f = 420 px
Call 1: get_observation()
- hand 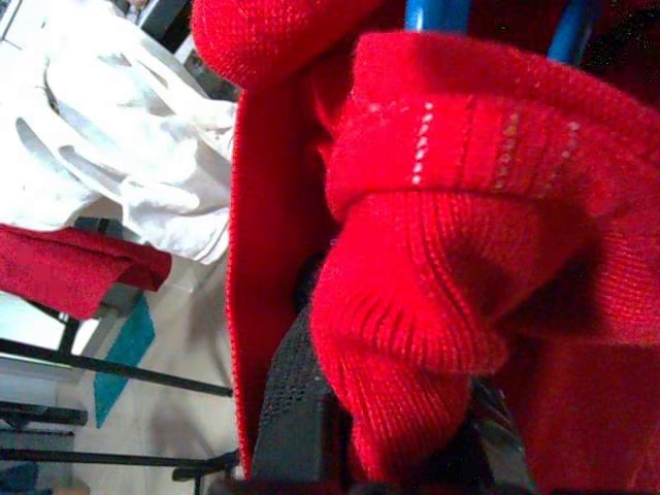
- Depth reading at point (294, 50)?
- Roughly 7.1 centimetres from the viewpoint.
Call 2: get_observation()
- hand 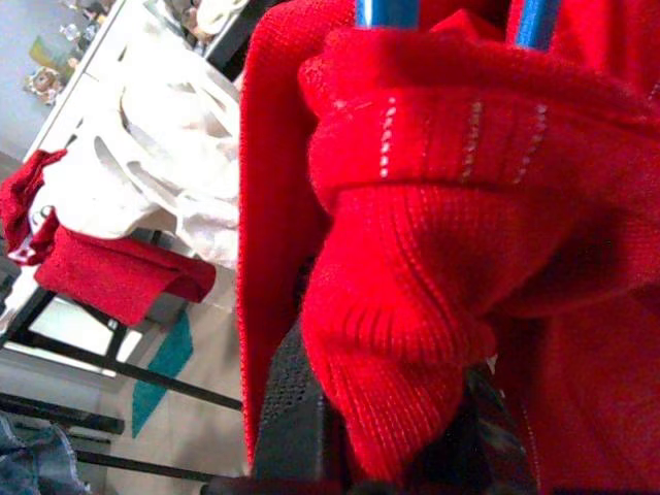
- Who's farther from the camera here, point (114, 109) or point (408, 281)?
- My answer is point (114, 109).
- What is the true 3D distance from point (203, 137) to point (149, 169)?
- The distance is about 5.8 centimetres.
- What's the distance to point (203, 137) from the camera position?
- 38.7 centimetres.
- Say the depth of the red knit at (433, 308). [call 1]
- 4.9 centimetres, roughly.
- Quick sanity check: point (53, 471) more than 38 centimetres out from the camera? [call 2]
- yes
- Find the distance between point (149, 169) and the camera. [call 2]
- 36.6 centimetres or so.
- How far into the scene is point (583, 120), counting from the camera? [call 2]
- Estimated at 5.1 centimetres.
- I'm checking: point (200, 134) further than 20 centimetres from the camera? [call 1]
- yes
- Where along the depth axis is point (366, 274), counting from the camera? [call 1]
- Somewhere near 5.2 centimetres.
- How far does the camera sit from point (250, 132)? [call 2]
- Looks like 7.2 centimetres.
